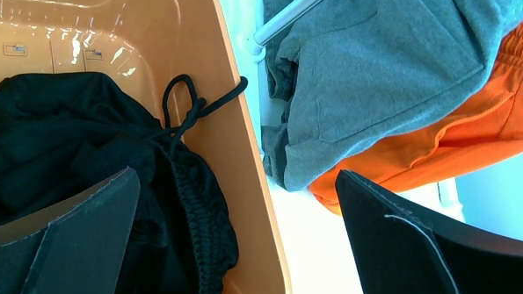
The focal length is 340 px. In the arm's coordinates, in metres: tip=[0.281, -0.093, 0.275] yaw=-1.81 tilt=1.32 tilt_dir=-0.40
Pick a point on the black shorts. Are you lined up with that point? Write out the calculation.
Black shorts: at (67, 147)
Spot straight below the gripper: (149, 216)
Error right in the image ≈ -0.059 m
Error up in the image ≈ 0.055 m
Image right, in the arm's axes = (cos(yaw), sin(yaw)) = (cos(-1.81), sin(-1.81)) = (-0.237, -0.972)
Image up, in the arm's axes = (-sin(yaw), cos(yaw)) = (0.972, -0.237)
Move = error right · image right + error up · image up = -0.059 · (-0.237, -0.972) + 0.055 · (0.972, -0.237) = (0.067, 0.044) m
Goal = tip + move = (0.281, -0.093) + (0.067, 0.044) = (0.348, -0.049) m
Length of the move = √(0.067² + 0.044²) = 0.080 m
Lined up (within 0.02 m)? 0.080 ≥ 0.02, so no
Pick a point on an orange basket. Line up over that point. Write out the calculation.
Orange basket: at (255, 183)
Spot straight below the gripper: (149, 216)
Error right in the image ≈ 0.082 m
Error up in the image ≈ 0.033 m
Image right, in the arm's axes = (cos(yaw), sin(yaw)) = (cos(-1.81), sin(-1.81)) = (-0.237, -0.972)
Image up, in the arm's axes = (-sin(yaw), cos(yaw)) = (0.972, -0.237)
Move = error right · image right + error up · image up = 0.082 · (-0.237, -0.972) + 0.033 · (0.972, -0.237) = (0.013, -0.088) m
Goal = tip + move = (0.281, -0.093) + (0.013, -0.088) = (0.294, -0.181) m
Length of the move = √(0.013² + (-0.088)²) = 0.089 m
Lined up before moving (within 0.02 m)? 0.089 ≥ 0.02, so no
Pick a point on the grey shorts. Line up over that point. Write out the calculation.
Grey shorts: at (382, 51)
Spot straight below the gripper: (149, 216)
Error right in the image ≈ 0.187 m
Error up in the image ≈ 0.168 m
Image right, in the arm's axes = (cos(yaw), sin(yaw)) = (cos(-1.81), sin(-1.81)) = (-0.237, -0.972)
Image up, in the arm's axes = (-sin(yaw), cos(yaw)) = (0.972, -0.237)
Move = error right · image right + error up · image up = 0.187 · (-0.237, -0.972) + 0.168 · (0.972, -0.237) = (0.119, -0.222) m
Goal = tip + move = (0.281, -0.093) + (0.119, -0.222) = (0.400, -0.315) m
Length of the move = √(0.119² + (-0.222)²) = 0.252 m
Lined up before moving (within 0.02 m)? 0.252 ≥ 0.02, so no
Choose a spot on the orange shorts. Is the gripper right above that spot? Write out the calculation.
Orange shorts: at (461, 139)
Spot straight below the gripper: (149, 216)
Error right in the image ≈ 0.310 m
Error up in the image ≈ 0.102 m
Image right, in the arm's axes = (cos(yaw), sin(yaw)) = (cos(-1.81), sin(-1.81)) = (-0.237, -0.972)
Image up, in the arm's axes = (-sin(yaw), cos(yaw)) = (0.972, -0.237)
Move = error right · image right + error up · image up = 0.310 · (-0.237, -0.972) + 0.102 · (0.972, -0.237) = (0.026, -0.325) m
Goal = tip + move = (0.281, -0.093) + (0.026, -0.325) = (0.307, -0.418) m
Length of the move = √(0.026² + (-0.325)²) = 0.326 m
Lined up (within 0.02 m)? 0.326 ≥ 0.02, so no
